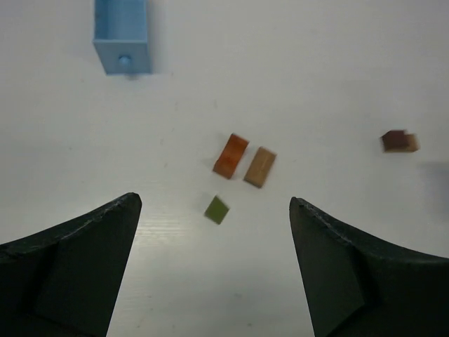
Give me the depth of the orange-red arch at column 231, row 155. Roughly is fine.
=> About 422 mm.
Give me the depth of the tan-brown rectangle at column 259, row 166. Roughly is fine.
=> About 422 mm.
Please work out how wide the tan-brown rectangle at column 259, row 166 is. Roughly is fine.
=> It measures about 29 mm.
Please estimate the real-world length of the tan-brown rectangle at column 259, row 166, taking its longest visible dimension. Roughly is fine.
=> My estimate is 61 mm.
So how far is the orange-red arch at column 231, row 155 from the tan-brown rectangle at column 259, row 166? Roughly is fine.
=> Somewhere around 46 mm.
